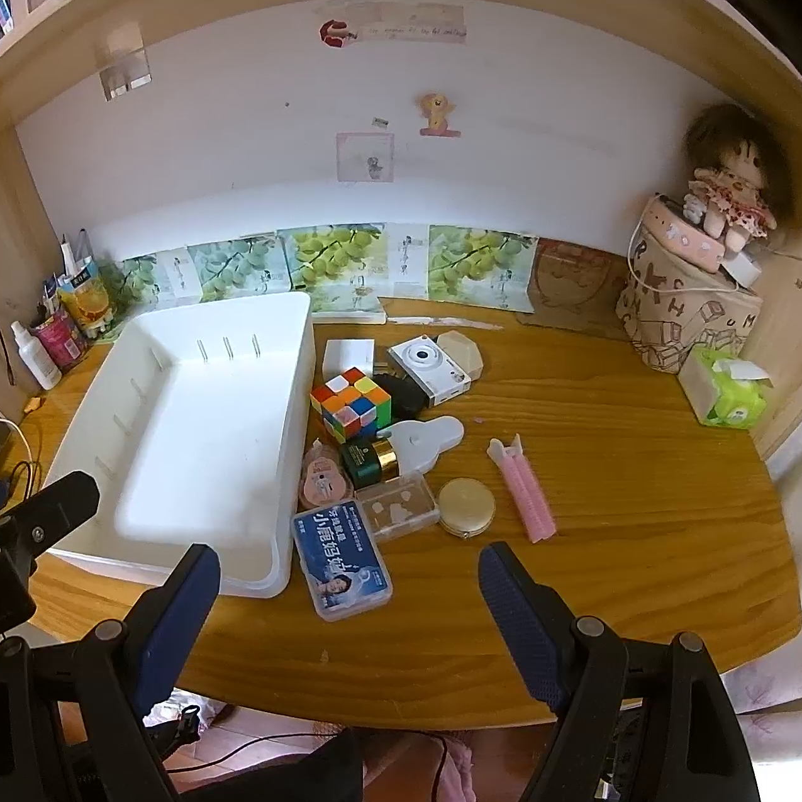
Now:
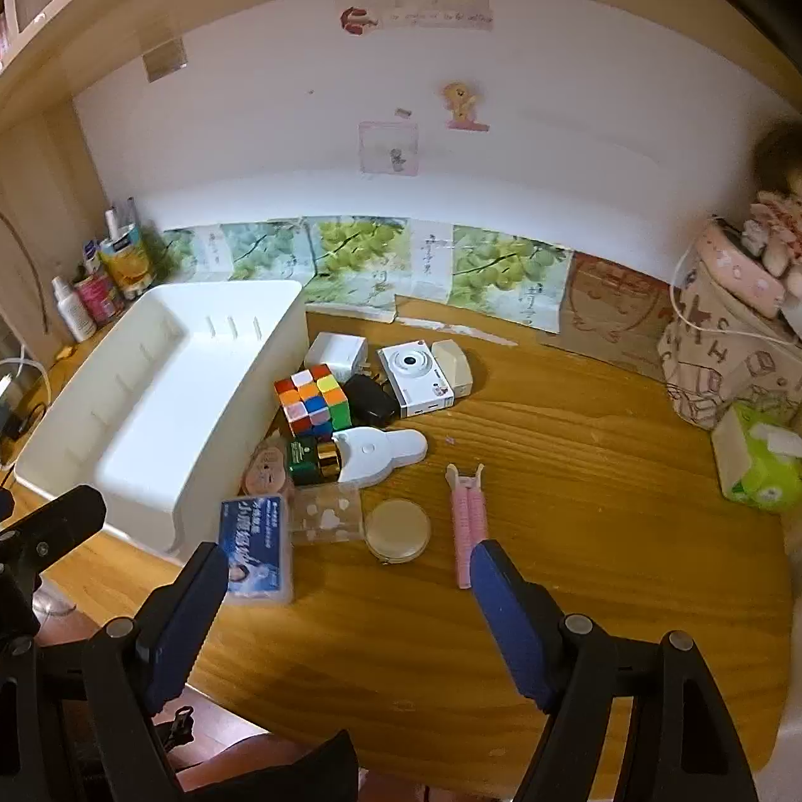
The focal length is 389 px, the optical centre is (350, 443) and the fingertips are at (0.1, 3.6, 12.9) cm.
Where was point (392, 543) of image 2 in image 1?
[465, 519]
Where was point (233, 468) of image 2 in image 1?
[294, 484]
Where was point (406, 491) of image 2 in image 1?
[456, 472]
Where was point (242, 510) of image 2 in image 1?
[319, 522]
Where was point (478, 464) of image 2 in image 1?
[512, 435]
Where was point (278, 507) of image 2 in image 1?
[356, 511]
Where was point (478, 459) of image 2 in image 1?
[507, 432]
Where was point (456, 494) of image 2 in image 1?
[505, 464]
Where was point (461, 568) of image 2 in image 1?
[529, 526]
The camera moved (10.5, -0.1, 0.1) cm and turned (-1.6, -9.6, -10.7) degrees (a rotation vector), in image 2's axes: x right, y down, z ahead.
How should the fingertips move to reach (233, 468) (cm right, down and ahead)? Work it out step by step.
Match in image 1: (294, 484)
Lens distortion: small
Without the rotation = (294, 484) rotated by (1.6, 9.6, 10.7) degrees = (354, 468)
Shift in x = 354 - 233 = 121 px
Pixels from centre = 354 - 350 = 4 px
Depth = (focal length * move right - pixels from centre * move ahead) / shift = (389 * 10.5 - 4 * 0.1) / 121 = (4084.5 - 0.4) / 121 = 4084.1 / 121 = 33.8 cm
Right of the camera ≈ -10.6 cm
Down from the camera ≈ 2.2 cm
Offset = (right, down, depth) - fingertips = (-10.6, 2.2, 33.8) - (0.1, 3.6, 12.9) = (-10.7, -1.4, 20.9) cm
Between the fingers? no
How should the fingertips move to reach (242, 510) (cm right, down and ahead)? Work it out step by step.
Match in image 1: (319, 522)
Lens distortion: small
Without the rotation = (319, 522) rotated by (1.6, 9.6, 10.7) degrees = (371, 510)
Shift in x = 371 - 242 = 129 px
Pixels from centre = 371 - 350 = 21 px
Depth = (focal length * move right - pixels from centre * move ahead) / shift = (389 * 10.5 - 21 * 0.1) / 129 = (4084.5 - 2.1) / 129 = 4082.4 / 129 = 31.6 cm
Right of the camera ≈ -9.1 cm
Down from the camera ≈ 5.7 cm
Offset = (right, down, depth) - fingertips = (-9.1, 5.7, 31.6) - (0.1, 3.6, 12.9) = (-9.2, 2.1, 18.7) cm
Between the fingers? no
